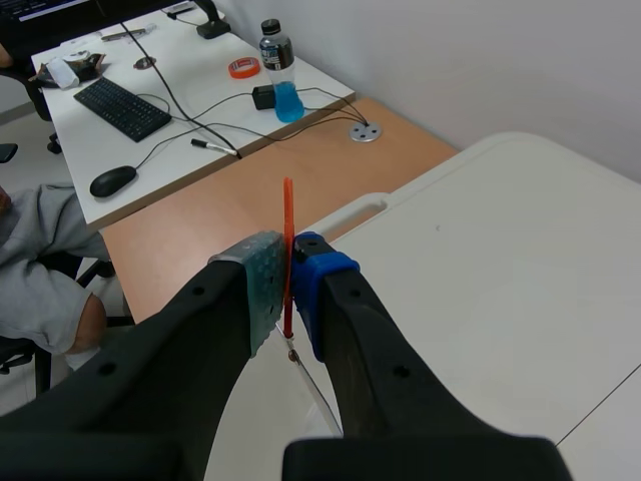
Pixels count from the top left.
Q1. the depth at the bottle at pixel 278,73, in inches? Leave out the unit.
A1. 34.3

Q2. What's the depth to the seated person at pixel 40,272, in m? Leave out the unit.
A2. 0.969

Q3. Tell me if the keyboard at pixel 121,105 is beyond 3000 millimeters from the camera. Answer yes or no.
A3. No.

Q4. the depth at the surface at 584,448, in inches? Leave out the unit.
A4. 10.8

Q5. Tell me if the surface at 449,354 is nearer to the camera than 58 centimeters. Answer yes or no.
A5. Yes.

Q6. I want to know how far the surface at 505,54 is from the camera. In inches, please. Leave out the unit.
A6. 24.2

